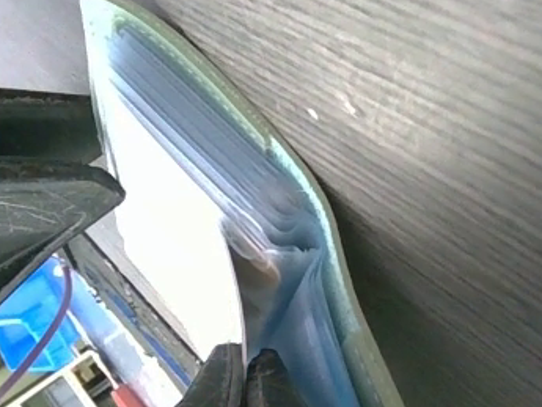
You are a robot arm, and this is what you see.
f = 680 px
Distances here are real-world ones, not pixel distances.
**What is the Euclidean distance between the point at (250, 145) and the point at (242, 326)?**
approx. 3.7cm

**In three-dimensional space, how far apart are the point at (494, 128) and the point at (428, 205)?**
approx. 2.3cm

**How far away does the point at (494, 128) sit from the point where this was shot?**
approx. 8.8cm

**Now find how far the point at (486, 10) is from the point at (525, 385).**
approx. 6.5cm

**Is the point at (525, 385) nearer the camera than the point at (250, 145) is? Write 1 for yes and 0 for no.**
1

